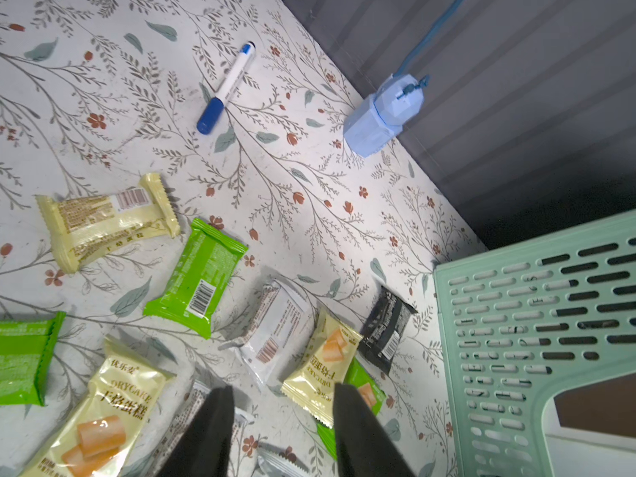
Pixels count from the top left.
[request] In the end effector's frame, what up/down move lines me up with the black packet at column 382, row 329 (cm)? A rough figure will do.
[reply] down: 13 cm
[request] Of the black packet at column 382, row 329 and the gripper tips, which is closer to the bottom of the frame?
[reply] the gripper tips
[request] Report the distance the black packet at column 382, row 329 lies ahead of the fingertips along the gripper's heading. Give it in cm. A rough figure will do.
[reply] 17 cm
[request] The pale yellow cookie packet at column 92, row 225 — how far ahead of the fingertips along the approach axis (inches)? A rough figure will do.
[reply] 5 in
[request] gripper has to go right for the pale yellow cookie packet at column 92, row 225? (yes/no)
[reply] no
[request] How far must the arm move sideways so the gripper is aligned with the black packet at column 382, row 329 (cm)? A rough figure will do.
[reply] right: 11 cm
